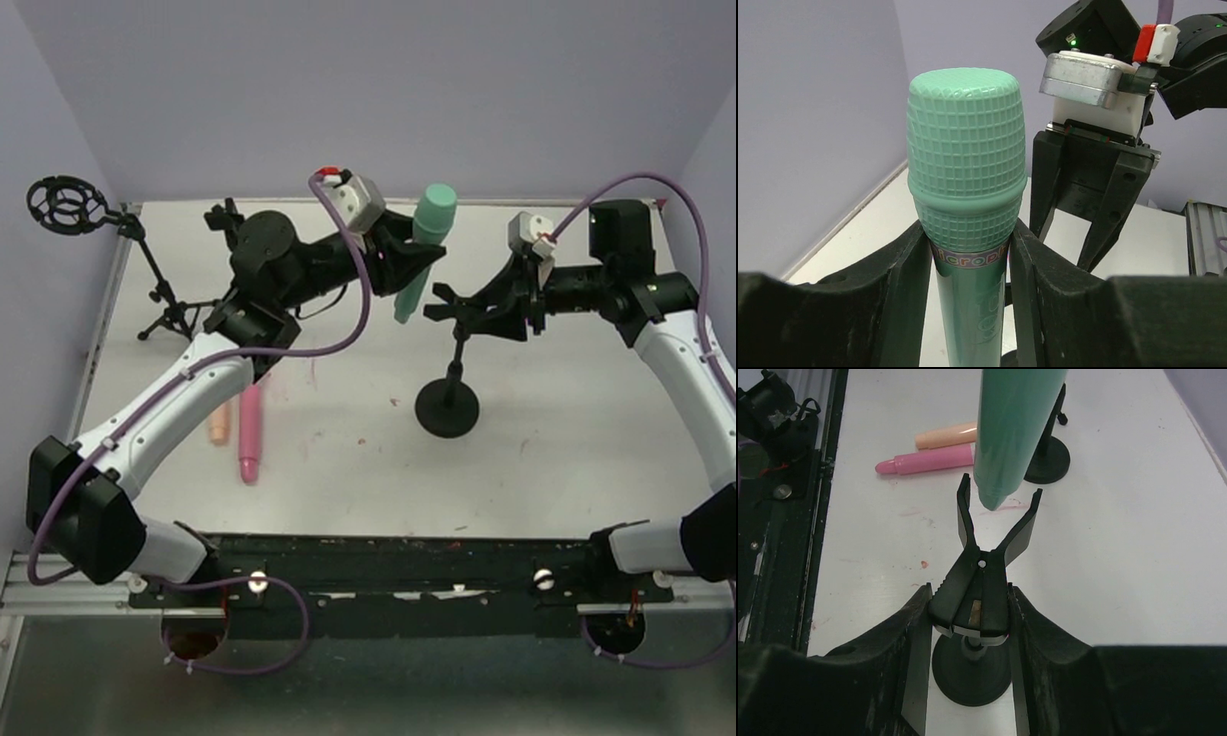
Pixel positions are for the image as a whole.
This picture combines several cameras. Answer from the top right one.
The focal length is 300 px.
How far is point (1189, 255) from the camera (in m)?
0.597
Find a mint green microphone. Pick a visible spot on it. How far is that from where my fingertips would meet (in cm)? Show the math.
Where the fingertips would meet: at (971, 224), depth: about 14.9 cm
Mint green microphone: at (965, 153), depth: about 9.4 cm
Ahead = object depth - fingertip depth = 9.4 - 14.9 = -5.5 cm
Right of the fingertips: about 0.1 cm
Down from the fingertips: about -2.9 cm
Total distance = sqrt(ahead^2 + right^2 + down^2) = sqrt((-5.5)^2 + 0.1^2 + (-2.9)^2) = 6.2 cm
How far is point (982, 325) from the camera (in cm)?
14.3
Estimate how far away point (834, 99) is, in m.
0.603
